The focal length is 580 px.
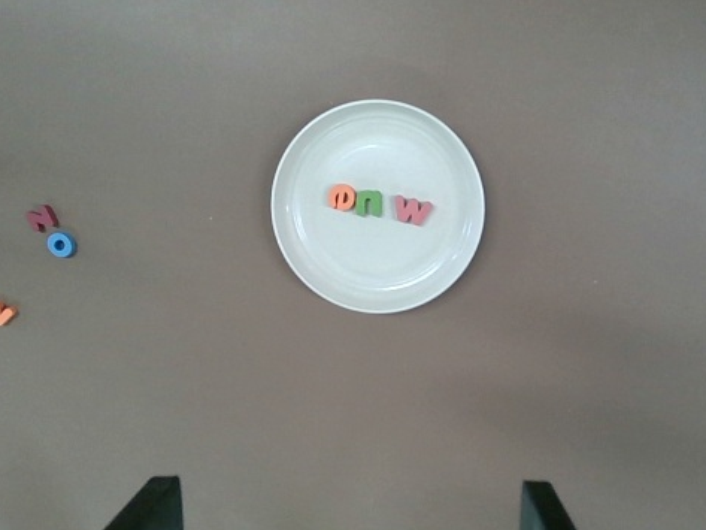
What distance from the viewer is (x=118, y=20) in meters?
0.556

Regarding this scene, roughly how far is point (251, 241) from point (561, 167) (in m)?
0.310

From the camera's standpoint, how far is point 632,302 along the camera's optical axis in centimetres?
55.3

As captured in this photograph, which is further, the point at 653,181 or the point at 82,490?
the point at 82,490

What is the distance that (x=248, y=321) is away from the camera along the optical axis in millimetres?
607

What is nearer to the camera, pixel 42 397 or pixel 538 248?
pixel 538 248

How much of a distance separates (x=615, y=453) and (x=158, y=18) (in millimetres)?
626

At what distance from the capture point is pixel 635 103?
51.4 centimetres

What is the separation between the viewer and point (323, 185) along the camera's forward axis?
0.560m

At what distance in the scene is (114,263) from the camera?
0.610 metres

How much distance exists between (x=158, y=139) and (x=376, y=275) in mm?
249

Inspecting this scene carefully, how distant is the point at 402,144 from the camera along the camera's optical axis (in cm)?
54.1

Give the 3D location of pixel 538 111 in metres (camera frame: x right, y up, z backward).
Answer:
(0.172, 0.142, -0.527)

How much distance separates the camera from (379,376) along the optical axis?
0.602 meters

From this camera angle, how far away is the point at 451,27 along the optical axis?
52.1 centimetres

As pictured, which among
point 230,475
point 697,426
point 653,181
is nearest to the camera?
point 653,181

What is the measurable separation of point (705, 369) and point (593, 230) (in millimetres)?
188

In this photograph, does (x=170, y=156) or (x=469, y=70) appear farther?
(x=170, y=156)

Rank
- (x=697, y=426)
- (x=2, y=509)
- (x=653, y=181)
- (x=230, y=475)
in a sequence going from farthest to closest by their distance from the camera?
1. (x=2, y=509)
2. (x=230, y=475)
3. (x=697, y=426)
4. (x=653, y=181)

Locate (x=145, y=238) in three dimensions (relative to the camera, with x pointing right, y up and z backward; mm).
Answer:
(-209, 27, -600)

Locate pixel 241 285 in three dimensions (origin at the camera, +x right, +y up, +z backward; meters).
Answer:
(-0.113, -0.022, -0.599)

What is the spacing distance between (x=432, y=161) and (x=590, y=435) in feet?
1.083

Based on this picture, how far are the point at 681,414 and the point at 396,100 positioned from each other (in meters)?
0.431
